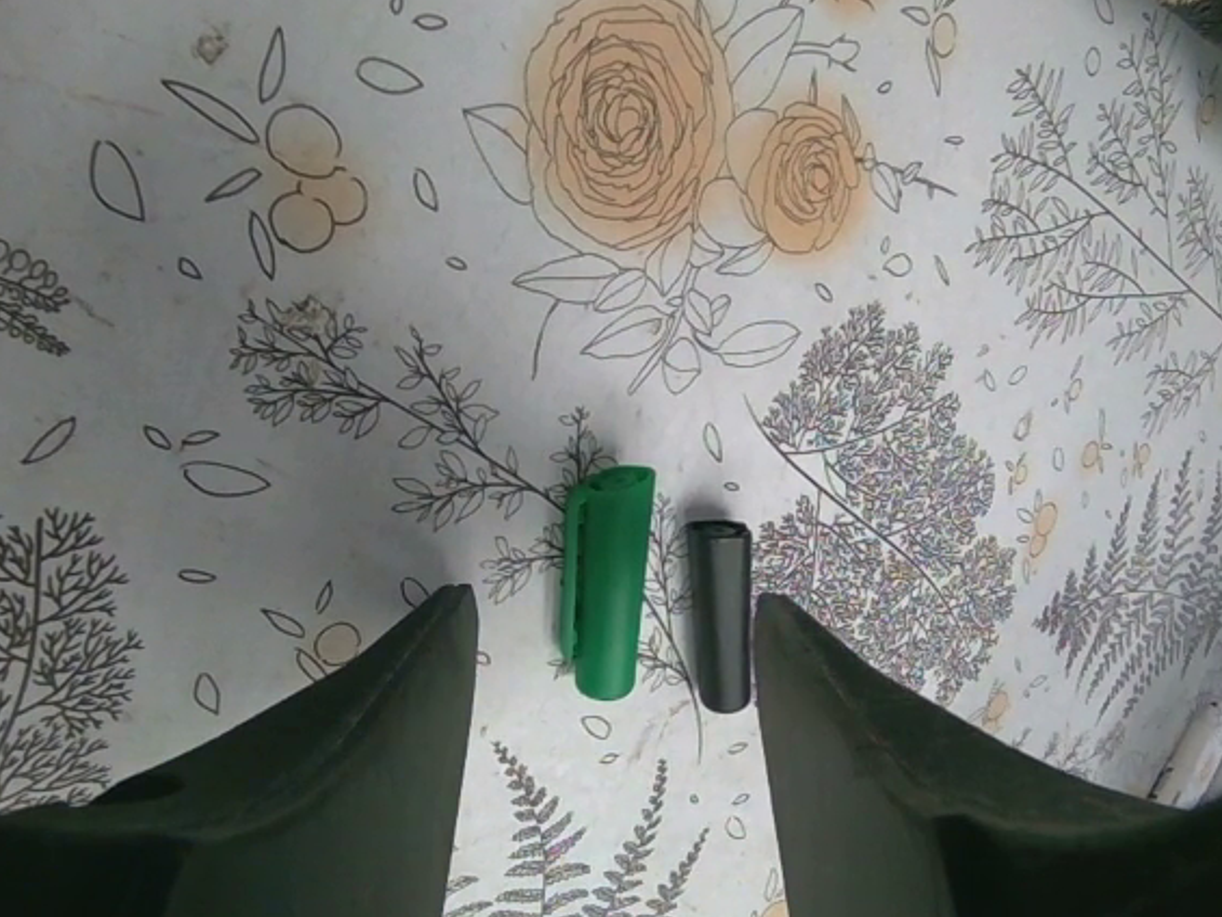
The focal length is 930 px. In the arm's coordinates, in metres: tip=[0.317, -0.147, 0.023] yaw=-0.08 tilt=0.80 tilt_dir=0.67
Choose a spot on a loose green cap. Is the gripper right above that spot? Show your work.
Loose green cap: at (606, 582)
Where the gripper would land: (581, 586)
Error right in the picture ≈ 0.003 m
Error up in the picture ≈ 0.000 m
Picture right, in the arm's axes = (cos(yaw), sin(yaw)) = (cos(-0.08), sin(-0.08)) = (0.997, -0.080)
Picture up, in the arm's axes = (-sin(yaw), cos(yaw)) = (0.080, 0.997)
Move = error right * picture right + error up * picture up = 0.003 * (0.997, -0.080) + 0.000 * (0.080, 0.997) = (0.003, 0.000) m
Target = tip + move = (0.317, -0.147) + (0.003, 0.000) = (0.320, -0.147) m
Length of the move = sqrt(0.003^2 + 0.000^2) = 0.003 m
Lined up (within 0.02 m)? 0.003 < 0.02, so yes
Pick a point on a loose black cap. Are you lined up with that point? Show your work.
Loose black cap: at (719, 615)
Where the gripper would land: (581, 586)
Error right in the picture ≈ 0.030 m
Error up in the picture ≈ -0.015 m
Picture right, in the arm's axes = (cos(yaw), sin(yaw)) = (cos(-0.08), sin(-0.08)) = (0.997, -0.080)
Picture up, in the arm's axes = (-sin(yaw), cos(yaw)) = (0.080, 0.997)
Move = error right * picture right + error up * picture up = 0.030 * (0.997, -0.080) + (-0.015) * (0.080, 0.997) = (0.029, -0.017) m
Target = tip + move = (0.317, -0.147) + (0.029, -0.017) = (0.346, -0.164) m
Length of the move = sqrt(0.029^2 + (-0.017)^2) = 0.034 m
Lined up (within 0.02 m)? 0.034 >= 0.02, so no
